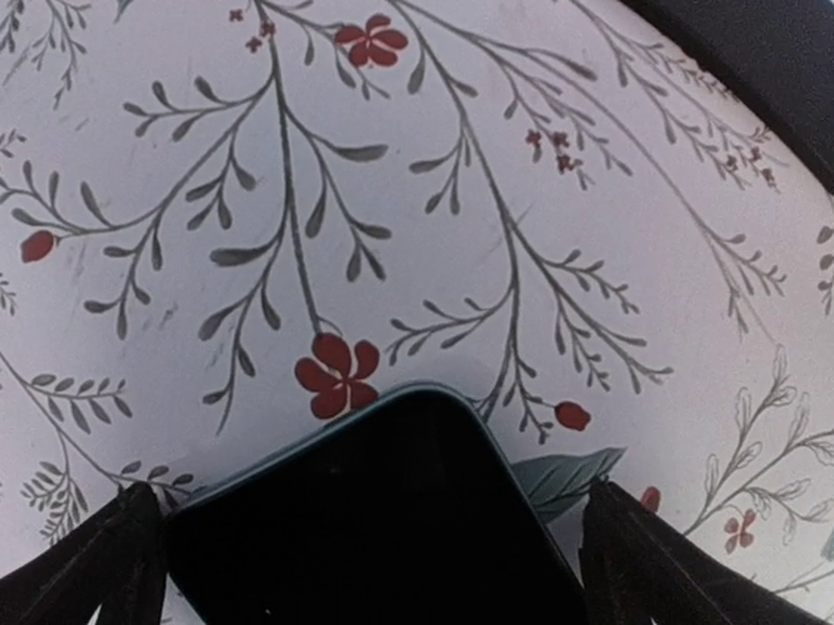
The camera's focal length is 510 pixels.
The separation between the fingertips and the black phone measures four millimetres.
